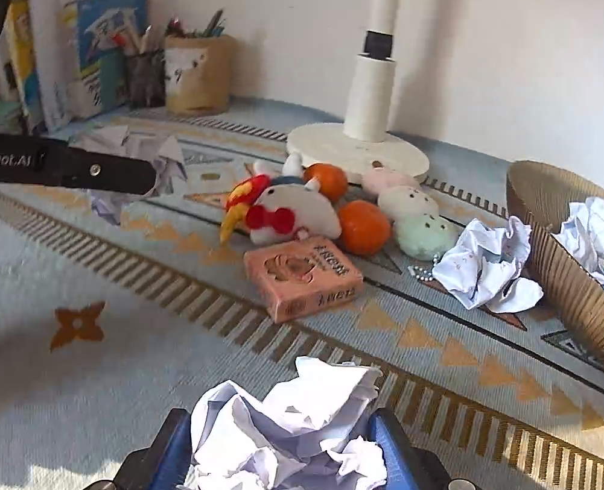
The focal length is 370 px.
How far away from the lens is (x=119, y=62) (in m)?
0.52

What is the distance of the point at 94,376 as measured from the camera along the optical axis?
158 millimetres

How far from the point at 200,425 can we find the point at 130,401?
7.3cm

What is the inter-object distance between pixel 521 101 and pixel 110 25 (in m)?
0.59

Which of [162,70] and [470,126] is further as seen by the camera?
[162,70]

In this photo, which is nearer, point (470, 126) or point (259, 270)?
point (259, 270)

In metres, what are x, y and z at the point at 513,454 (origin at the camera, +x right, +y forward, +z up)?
(0.112, 0.146, -0.100)

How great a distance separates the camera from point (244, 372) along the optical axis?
17.3 centimetres

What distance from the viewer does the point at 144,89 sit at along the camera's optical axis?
533 millimetres

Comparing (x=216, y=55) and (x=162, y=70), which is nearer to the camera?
(x=216, y=55)

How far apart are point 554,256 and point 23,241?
382 mm

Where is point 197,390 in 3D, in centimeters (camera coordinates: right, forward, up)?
(-5.0, 16.2, -6.8)

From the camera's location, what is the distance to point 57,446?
0.407 feet

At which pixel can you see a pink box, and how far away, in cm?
(305, 276), 20.7 cm

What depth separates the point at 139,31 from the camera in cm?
52.0

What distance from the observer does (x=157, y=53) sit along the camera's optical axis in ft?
1.64

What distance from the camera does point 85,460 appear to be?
12.2 cm

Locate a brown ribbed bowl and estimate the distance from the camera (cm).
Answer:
[571, 279], 17.5 cm

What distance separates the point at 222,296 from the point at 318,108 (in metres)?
0.38
